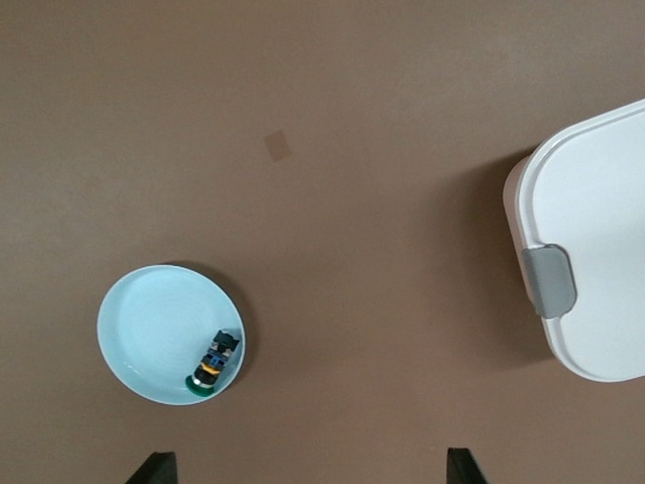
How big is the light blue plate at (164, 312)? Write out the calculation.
Real size ≈ 18.3 cm
Edge pixels: (104, 301), (239, 369)
Size in pixels = sqrt((239 - 104)^2 + (369 - 301)^2) = 151 px
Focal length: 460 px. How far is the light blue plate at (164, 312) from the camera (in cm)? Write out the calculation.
Depth = focal length * real size / size in pixels = 460 * 18.3 / 151 = 55.7 cm
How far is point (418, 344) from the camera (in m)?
0.576
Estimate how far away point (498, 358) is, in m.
0.577
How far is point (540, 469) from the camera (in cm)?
61.4
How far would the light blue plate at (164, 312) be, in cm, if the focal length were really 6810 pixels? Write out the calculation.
Depth = focal length * real size / size in pixels = 6810 * 18.3 / 151 = 825.3 cm
